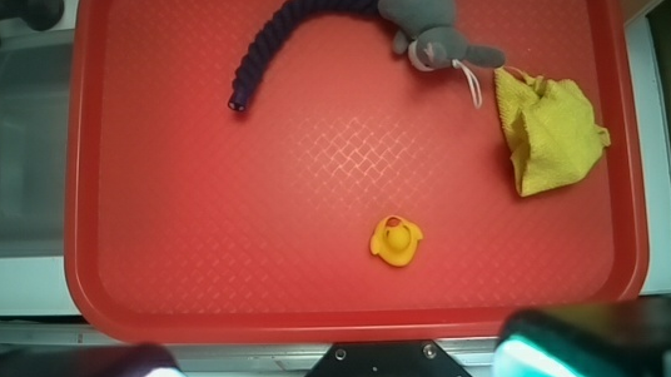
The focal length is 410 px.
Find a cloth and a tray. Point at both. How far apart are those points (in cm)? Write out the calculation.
Cloth: pixel (547, 132), depth ~ 26.9 cm
Tray: pixel (220, 258), depth ~ 28.2 cm
Difference in the image plane ~ 23.5 cm
Depth difference = 28.2 - 26.9 = 1.3 cm
Total distance = sqrt(difference in the image plane**2 + depth difference**2) = sqrt(23.5**2 + 1.3**2) = 23.5 cm
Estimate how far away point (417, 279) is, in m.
0.282
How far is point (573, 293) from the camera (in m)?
0.283
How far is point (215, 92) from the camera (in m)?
0.292
